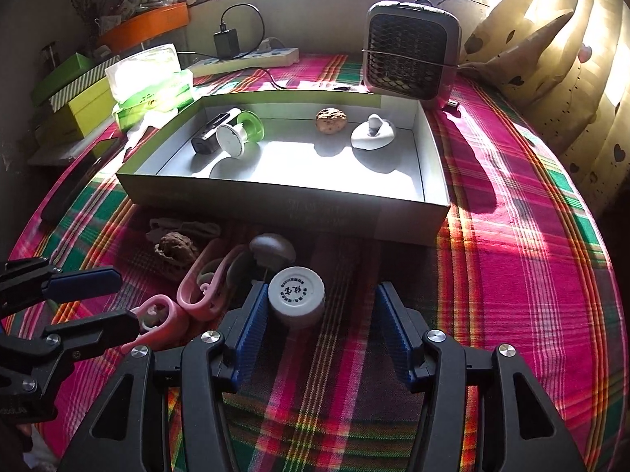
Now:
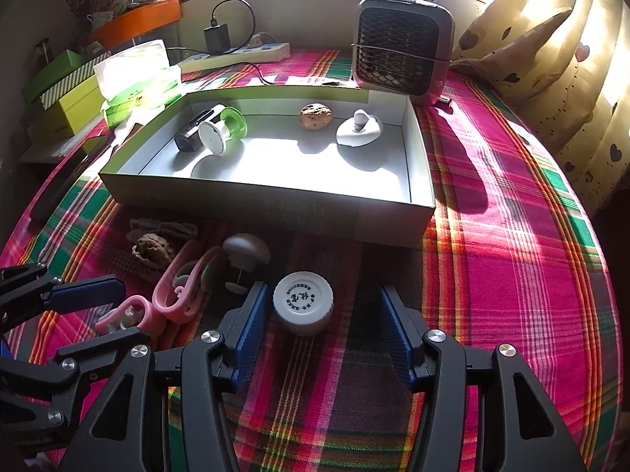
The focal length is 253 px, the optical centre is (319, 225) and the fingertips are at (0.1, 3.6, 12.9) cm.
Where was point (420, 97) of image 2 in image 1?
[429, 101]
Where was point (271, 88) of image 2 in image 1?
[284, 92]
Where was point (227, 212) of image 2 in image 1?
[249, 212]
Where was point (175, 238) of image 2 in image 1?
[198, 237]
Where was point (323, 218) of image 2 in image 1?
[345, 217]
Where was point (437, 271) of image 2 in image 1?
[451, 267]
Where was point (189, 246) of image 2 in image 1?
[213, 245]
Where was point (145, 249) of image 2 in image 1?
[169, 247]
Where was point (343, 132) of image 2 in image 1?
[358, 136]
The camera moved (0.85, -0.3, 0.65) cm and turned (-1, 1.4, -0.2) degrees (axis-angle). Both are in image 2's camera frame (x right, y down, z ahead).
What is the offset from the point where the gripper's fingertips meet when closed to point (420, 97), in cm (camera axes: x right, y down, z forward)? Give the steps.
Match in image 1: (429, 101)
Lens distortion: too large to triangulate
Depth by eye ≈ 24.3 cm
Right of the camera ≈ 11.4 cm
Down from the camera ≈ -14.5 cm
Offset = (right, down, depth) - fingertips = (11.4, -14.5, 24.3) - (0.1, 3.6, 12.9) = (11.3, -18.1, 11.4) cm
Would the fingertips close on that exact spot? no
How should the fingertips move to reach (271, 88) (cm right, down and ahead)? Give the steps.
Match in image 1: (284, 92)
Lens distortion: too large to triangulate
Depth by eye ≈ 21.8 cm
Right of the camera ≈ -4.8 cm
Down from the camera ≈ -13.4 cm
Offset = (right, down, depth) - fingertips = (-4.8, -13.4, 21.8) - (0.1, 3.6, 12.9) = (-4.9, -17.0, 8.9) cm
Would the fingertips close on that exact spot? no
